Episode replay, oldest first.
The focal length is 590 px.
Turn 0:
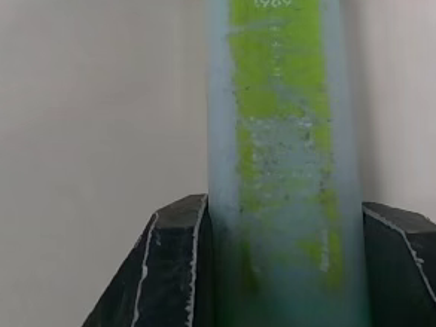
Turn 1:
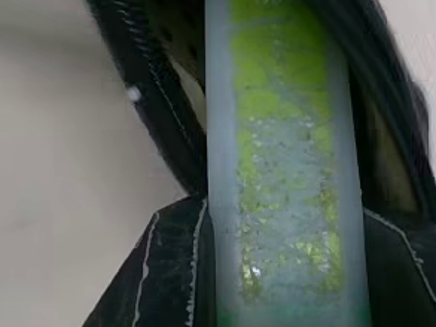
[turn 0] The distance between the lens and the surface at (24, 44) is 12 cm.
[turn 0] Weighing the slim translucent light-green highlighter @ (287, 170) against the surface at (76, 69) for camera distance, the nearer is the slim translucent light-green highlighter @ (287, 170).
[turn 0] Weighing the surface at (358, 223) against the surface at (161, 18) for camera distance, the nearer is the surface at (358, 223).
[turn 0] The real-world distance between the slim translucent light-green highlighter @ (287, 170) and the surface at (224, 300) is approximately 2 cm.
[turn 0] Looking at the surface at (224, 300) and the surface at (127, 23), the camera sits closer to the surface at (224, 300).
